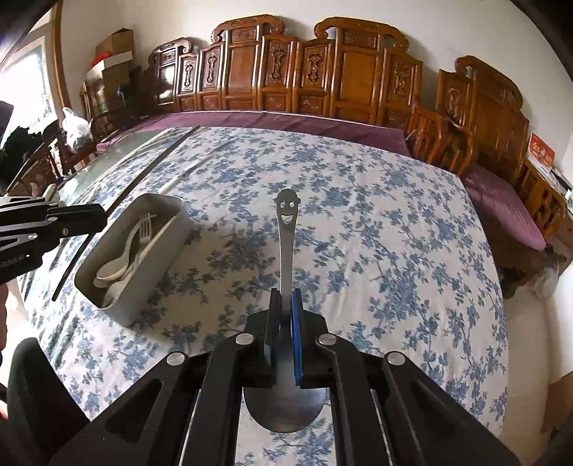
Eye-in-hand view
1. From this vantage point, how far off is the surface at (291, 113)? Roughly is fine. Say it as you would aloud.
one hundred nine centimetres
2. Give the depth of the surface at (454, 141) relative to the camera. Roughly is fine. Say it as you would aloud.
sixty centimetres
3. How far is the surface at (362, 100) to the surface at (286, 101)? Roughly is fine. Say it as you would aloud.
forty-four centimetres
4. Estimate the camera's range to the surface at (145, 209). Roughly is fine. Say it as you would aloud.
thirty-four centimetres
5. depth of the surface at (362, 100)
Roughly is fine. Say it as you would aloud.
ninety-six centimetres
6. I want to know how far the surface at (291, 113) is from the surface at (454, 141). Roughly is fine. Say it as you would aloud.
eighty-six centimetres
